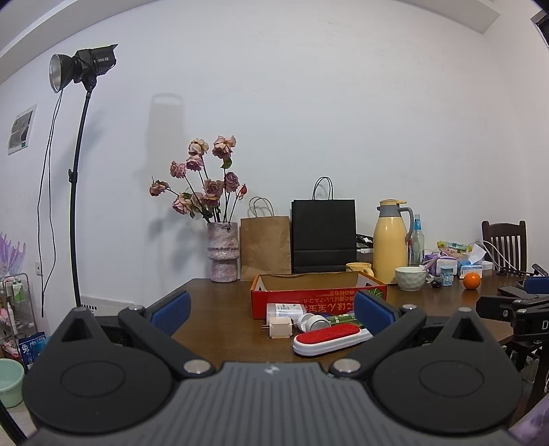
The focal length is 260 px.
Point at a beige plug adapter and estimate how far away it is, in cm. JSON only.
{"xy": [280, 327], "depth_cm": 46.3}
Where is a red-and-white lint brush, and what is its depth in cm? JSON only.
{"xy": [331, 338], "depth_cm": 39.6}
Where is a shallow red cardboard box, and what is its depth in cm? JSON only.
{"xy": [319, 295], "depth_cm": 57.1}
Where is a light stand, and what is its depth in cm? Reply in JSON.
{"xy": [74, 206], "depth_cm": 77.7}
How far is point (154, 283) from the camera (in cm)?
110.7
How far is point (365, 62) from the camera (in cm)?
109.9
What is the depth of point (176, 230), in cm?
110.7
